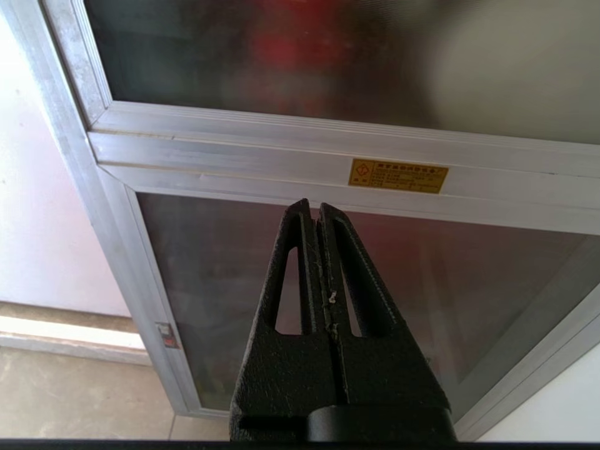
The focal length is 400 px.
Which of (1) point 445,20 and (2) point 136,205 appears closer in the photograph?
(1) point 445,20

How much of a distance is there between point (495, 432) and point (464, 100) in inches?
29.95

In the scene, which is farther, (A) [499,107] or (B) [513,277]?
(B) [513,277]

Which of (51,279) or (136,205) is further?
(51,279)

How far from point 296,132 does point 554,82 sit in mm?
214

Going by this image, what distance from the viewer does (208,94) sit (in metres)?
0.36

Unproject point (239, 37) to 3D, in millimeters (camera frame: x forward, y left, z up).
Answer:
(321, 49, 150)

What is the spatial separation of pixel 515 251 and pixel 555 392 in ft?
1.17

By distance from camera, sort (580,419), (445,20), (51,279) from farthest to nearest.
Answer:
1. (51,279)
2. (580,419)
3. (445,20)

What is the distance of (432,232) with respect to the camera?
44.9 cm

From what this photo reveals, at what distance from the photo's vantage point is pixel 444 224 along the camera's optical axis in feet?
1.44

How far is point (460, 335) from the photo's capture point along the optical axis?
59.8 cm

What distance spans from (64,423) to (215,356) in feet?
2.19

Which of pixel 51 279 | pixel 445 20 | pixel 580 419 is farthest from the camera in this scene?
pixel 51 279

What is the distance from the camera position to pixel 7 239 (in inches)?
34.12

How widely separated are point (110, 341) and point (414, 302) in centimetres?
91.5

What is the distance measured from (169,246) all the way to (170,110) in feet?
0.64

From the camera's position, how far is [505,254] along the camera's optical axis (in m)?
0.47

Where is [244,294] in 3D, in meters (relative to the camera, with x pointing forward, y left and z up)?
(0.565, 0.079, -0.096)

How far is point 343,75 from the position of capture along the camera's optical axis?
34.0 centimetres

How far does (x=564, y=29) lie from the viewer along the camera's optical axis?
30.8 centimetres

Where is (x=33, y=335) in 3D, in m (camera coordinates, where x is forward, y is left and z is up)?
(1.124, 0.770, -0.318)

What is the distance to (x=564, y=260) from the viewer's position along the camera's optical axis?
465mm
